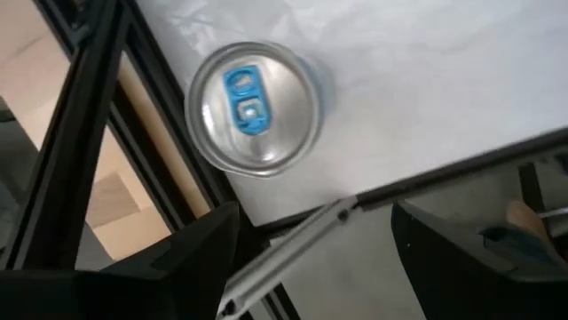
<question>How much distance separates the camera from the point at 407,172? Report lengths in m.</question>
<answer>0.246 m</answer>
<question>Which one is closer up, the point at 95,188 or the black frame rail near 98,133?</question>
<answer>the black frame rail near 98,133</answer>
<question>Give me the depth of the point at 295,60. Report lengths in m.</question>
<answer>0.223 m</answer>
<question>What depth does the camera see the point at 299,162 at? Report lengths in m.</question>
<answer>0.263 m</answer>
<question>Which has the larger distance to the camera, the point at 377,210 or the point at 43,196?</question>
<answer>the point at 377,210</answer>
